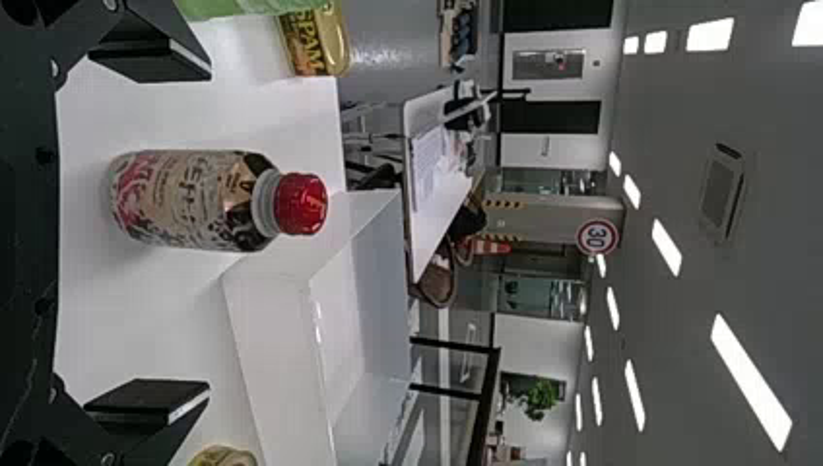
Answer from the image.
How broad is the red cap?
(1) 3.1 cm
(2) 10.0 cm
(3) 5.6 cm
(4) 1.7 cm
(1)
